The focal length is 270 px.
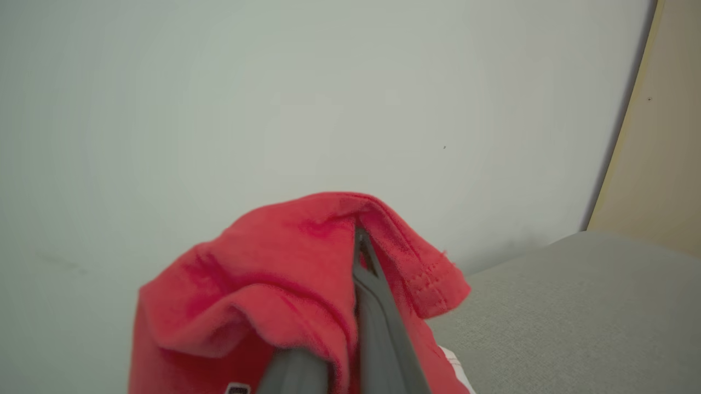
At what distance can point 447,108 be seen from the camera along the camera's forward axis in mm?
436

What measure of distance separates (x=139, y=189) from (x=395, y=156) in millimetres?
341

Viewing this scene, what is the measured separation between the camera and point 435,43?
0.388 m

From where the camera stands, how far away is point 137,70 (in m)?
0.254

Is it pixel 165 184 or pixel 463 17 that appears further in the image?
pixel 463 17

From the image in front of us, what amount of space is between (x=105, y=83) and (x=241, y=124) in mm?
131

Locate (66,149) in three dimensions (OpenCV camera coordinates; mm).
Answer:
(-285, -69, 255)

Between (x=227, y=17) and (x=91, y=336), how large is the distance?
0.418 m

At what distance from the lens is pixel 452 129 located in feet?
1.505

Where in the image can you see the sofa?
(574, 307)

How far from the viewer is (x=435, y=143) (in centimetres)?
45.4

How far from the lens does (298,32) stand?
30.3cm

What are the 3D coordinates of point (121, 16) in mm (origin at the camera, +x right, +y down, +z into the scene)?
(-216, -192, 238)

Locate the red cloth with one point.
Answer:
[274, 274]

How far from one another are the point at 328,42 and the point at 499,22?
1.058 feet

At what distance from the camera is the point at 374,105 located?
377 mm

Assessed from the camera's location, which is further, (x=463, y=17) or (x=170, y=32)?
(x=463, y=17)

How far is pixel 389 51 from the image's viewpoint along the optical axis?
14.13 inches
